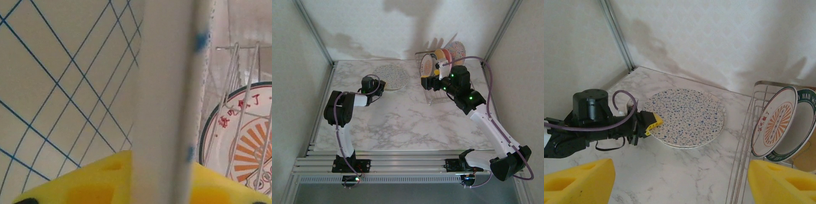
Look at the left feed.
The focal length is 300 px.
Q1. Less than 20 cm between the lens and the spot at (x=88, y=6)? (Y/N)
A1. Y

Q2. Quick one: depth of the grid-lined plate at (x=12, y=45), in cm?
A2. 10.3

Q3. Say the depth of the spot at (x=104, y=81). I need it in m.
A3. 0.161

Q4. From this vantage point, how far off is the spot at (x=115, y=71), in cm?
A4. 16.8

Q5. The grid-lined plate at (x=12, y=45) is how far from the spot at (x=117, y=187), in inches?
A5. 2.5

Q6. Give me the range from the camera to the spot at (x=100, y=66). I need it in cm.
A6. 15.4

